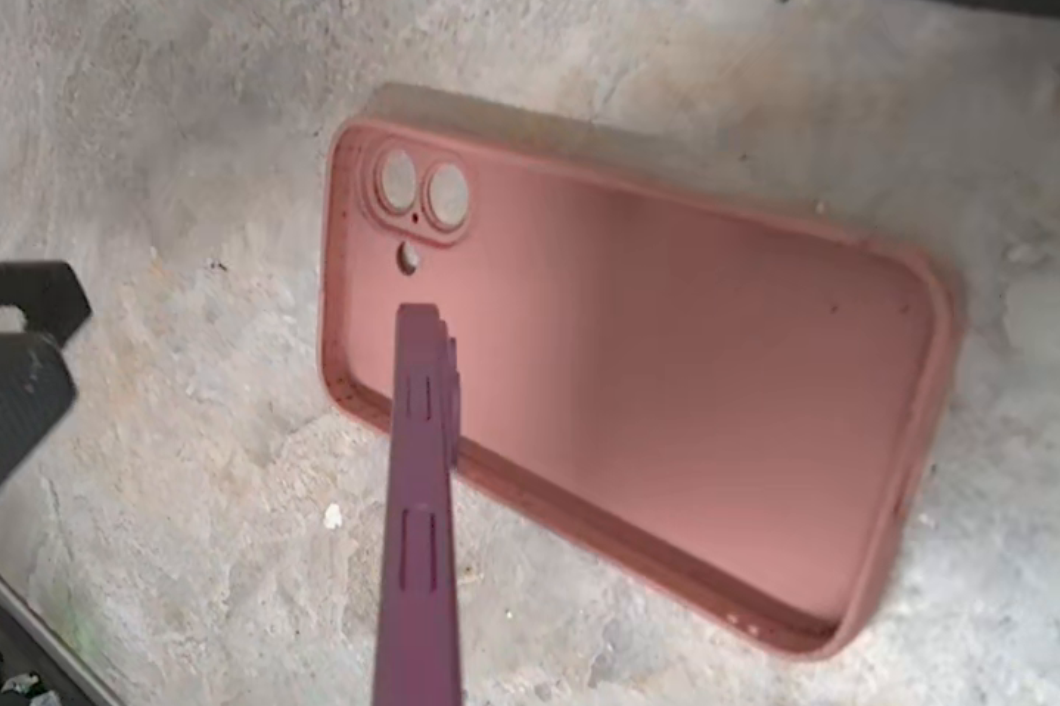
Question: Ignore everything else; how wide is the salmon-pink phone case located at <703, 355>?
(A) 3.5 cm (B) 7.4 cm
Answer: B

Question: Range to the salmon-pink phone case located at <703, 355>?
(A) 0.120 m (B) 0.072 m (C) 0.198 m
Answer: C

